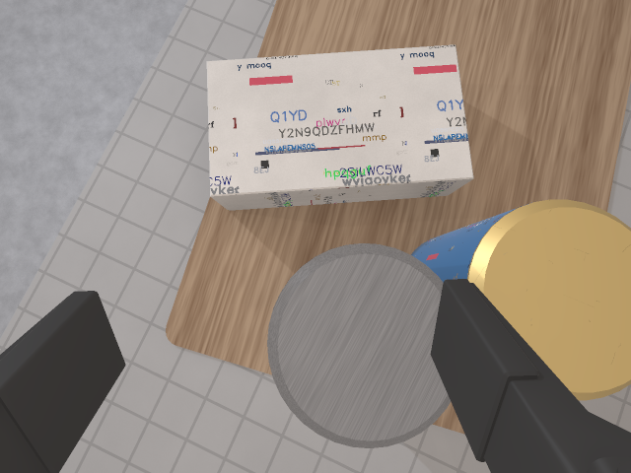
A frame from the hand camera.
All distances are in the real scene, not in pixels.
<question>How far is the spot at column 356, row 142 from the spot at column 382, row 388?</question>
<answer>14.1 cm.</answer>
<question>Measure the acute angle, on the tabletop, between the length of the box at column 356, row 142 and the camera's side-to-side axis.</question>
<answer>4°.</answer>
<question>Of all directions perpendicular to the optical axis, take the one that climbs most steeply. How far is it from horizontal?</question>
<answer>7°.</answer>
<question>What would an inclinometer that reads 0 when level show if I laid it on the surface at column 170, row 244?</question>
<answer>0°.</answer>
